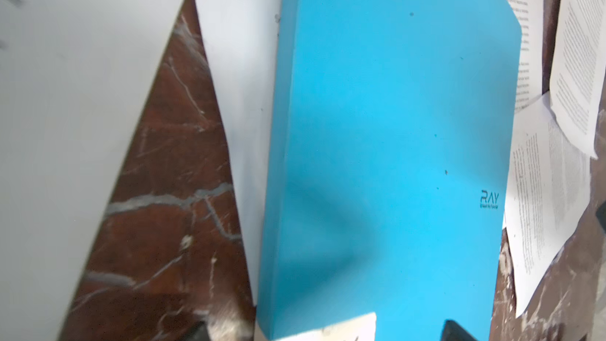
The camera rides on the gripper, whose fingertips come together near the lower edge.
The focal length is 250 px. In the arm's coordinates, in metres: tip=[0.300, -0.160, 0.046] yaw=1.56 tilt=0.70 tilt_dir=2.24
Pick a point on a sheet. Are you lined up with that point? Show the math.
Sheet: pixel (549, 167)
Where the gripper would land if it went straight down: (307, 323)
Gap right in the image ≈ 0.349 m
Gap up in the image ≈ 0.072 m
Image right, in the arm's axes = (cos(yaw), sin(yaw)) = (cos(1.56), sin(1.56)) = (0.011, 1.000)
Image up, in the arm's axes = (-sin(yaw), cos(yaw)) = (-1.000, 0.011)
Move = gap right × image right + gap up × image up = 0.349 × (0.011, 1.000) + 0.072 × (-1.000, 0.011) = (-0.068, 0.350) m
Goal = tip + move = (0.300, -0.160) + (-0.068, 0.350) = (0.232, 0.190) m
Length of the move = √((-0.068)² + 0.350²) = 0.357 m
Lined up (within 0.02 m)? 0.357 ≥ 0.02, so no
